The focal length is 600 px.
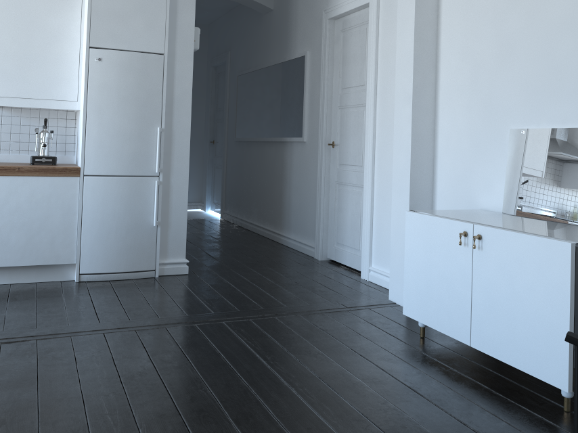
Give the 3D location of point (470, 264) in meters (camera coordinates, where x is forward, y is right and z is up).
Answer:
(3.06, 0.92, -0.24)

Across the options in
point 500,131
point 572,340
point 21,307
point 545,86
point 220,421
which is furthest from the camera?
point 21,307

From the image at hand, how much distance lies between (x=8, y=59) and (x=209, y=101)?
5052 millimetres

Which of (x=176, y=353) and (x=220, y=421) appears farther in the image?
(x=176, y=353)

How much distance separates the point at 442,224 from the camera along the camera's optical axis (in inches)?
128

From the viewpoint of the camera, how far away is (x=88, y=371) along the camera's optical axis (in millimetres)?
2960

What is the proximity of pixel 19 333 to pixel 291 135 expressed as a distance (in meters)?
3.70

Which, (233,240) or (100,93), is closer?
(100,93)

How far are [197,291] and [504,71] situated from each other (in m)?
2.65

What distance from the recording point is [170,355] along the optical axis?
10.5ft

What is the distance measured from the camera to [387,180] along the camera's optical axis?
4767 millimetres

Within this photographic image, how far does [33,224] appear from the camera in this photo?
14.9 feet

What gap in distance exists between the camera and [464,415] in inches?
102

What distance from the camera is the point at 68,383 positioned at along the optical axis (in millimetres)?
2816

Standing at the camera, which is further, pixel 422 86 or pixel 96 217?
pixel 96 217

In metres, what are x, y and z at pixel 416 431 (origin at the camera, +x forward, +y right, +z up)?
(2.44, 0.50, -0.83)

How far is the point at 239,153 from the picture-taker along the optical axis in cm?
819

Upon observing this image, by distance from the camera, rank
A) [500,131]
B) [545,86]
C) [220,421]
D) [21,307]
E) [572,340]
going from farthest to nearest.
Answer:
[21,307], [500,131], [545,86], [220,421], [572,340]

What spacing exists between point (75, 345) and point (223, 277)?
184cm

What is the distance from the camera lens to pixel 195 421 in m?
2.48

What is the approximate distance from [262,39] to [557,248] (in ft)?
18.3

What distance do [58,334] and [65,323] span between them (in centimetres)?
22

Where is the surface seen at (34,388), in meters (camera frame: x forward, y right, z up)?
(2.76, -1.11, -0.74)
